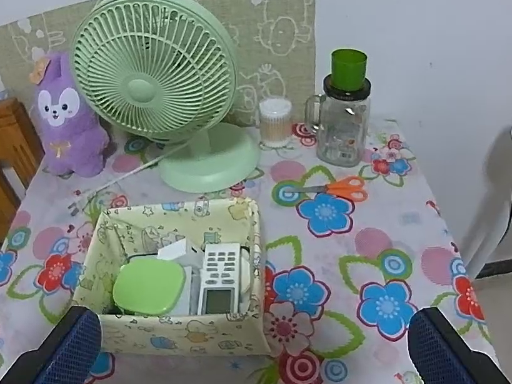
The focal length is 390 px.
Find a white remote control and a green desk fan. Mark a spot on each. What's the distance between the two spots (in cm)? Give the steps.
White remote control: pixel (223, 259), depth ≈ 46.4 cm
Green desk fan: pixel (154, 61), depth ≈ 39.6 cm
Difference in the image plane ≈ 23.6 cm
Depth difference = 46.4 - 39.6 = 6.8 cm
Distance = √(difference in the image plane² + depth difference²) = √(23.6² + 6.8²) = 24.6 cm
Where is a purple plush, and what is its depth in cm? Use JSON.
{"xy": [74, 137], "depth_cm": 60.8}
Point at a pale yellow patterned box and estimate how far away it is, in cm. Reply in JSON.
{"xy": [125, 230], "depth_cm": 47.7}
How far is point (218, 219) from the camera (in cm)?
46.3
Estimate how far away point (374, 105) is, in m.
0.709
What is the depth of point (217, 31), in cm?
39.4
